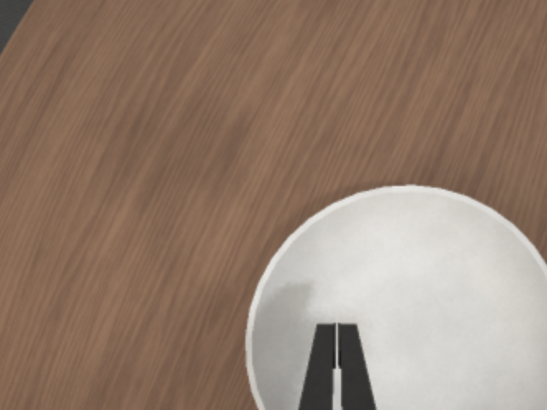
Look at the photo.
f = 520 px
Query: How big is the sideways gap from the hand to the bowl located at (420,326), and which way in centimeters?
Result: right by 4.3 cm
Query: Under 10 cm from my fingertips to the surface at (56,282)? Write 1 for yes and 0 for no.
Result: 0
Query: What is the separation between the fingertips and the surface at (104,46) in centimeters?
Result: 27.8 cm
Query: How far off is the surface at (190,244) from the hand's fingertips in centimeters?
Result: 13.5 cm
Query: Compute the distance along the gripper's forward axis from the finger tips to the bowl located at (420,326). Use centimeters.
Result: 6.2 cm
